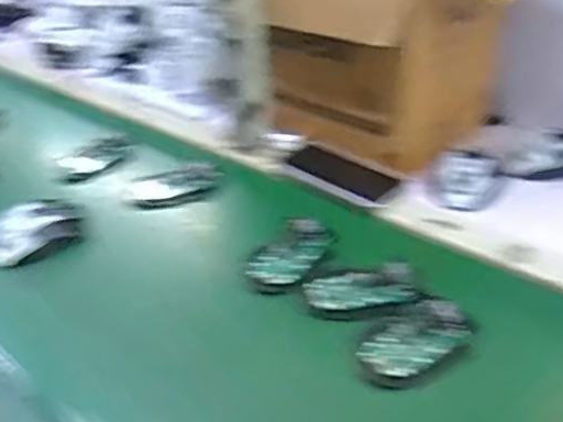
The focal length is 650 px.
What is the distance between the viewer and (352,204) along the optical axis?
0.753 metres

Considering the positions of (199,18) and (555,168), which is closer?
(555,168)

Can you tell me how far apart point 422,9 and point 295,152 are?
267mm

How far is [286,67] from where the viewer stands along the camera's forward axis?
814 millimetres

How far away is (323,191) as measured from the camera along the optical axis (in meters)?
0.771

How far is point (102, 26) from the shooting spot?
3.746 feet

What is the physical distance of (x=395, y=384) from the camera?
554 millimetres

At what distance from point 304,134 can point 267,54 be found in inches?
4.65

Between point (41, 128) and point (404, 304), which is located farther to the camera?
point (41, 128)

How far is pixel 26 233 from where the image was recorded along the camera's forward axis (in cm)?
70.9

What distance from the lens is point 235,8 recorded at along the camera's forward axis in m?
0.771

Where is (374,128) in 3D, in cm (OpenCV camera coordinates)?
(11.4, -10.2, 80.7)

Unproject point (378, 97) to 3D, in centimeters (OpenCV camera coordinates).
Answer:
(11.5, -13.5, 77.7)

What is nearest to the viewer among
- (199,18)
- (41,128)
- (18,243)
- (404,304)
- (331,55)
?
(404,304)

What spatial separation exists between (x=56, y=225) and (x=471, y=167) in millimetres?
486

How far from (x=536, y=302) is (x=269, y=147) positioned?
389 mm

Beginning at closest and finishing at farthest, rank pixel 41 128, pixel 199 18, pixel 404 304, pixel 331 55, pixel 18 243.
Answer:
pixel 404 304 < pixel 18 243 < pixel 331 55 < pixel 41 128 < pixel 199 18

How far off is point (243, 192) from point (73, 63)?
21.12 inches

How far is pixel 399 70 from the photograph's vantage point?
741 millimetres

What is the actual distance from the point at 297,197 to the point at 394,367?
0.274m

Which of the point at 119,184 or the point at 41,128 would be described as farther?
the point at 41,128

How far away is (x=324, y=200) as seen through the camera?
2.506 feet

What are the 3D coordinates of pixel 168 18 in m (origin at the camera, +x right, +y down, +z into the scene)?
(-0.193, -0.331, 1.105)
